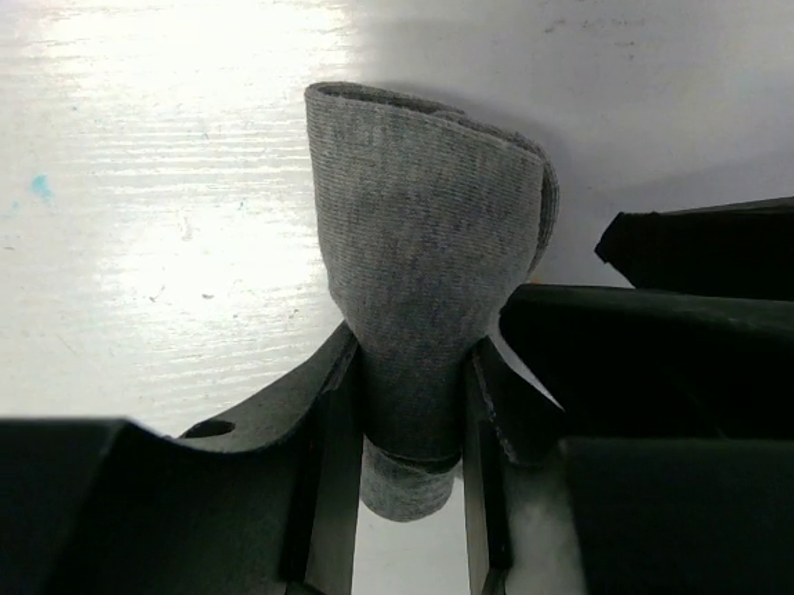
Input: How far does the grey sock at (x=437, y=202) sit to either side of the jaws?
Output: 0.5 centimetres right
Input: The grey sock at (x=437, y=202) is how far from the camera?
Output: ~11.4 centimetres
